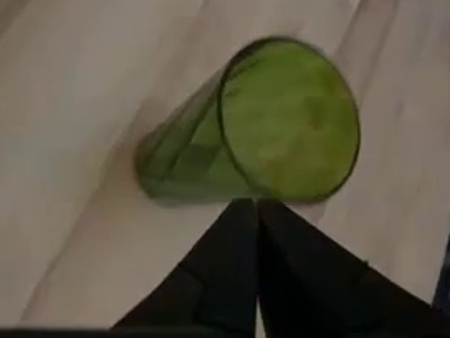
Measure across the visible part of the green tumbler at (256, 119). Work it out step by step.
Actual size ~ 11.5 cm
Edge pixels: (167, 119), (358, 119)
Size in the image = 358 - 167 = 191 px
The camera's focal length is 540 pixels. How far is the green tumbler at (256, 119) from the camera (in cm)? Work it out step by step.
Depth = focal length * actual size / size in the image = 540 * 11.5 / 191 = 32.5 cm
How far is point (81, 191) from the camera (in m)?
0.38
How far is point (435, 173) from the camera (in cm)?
55.6
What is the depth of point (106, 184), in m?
0.39
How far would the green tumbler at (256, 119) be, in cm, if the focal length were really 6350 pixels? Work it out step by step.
Depth = focal length * actual size / size in the image = 6350 * 11.5 / 191 = 382.3 cm
